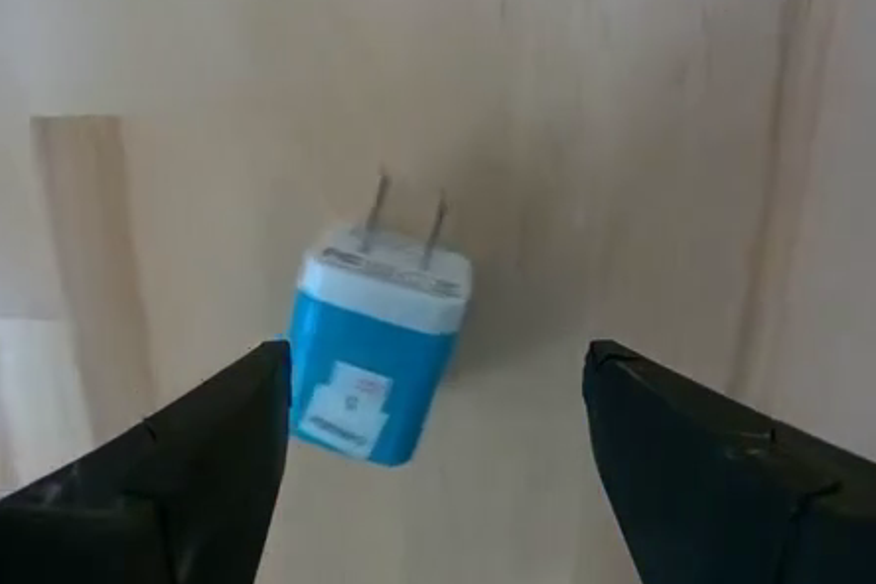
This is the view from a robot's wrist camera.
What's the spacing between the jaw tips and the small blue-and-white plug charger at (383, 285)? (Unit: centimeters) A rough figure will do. 2
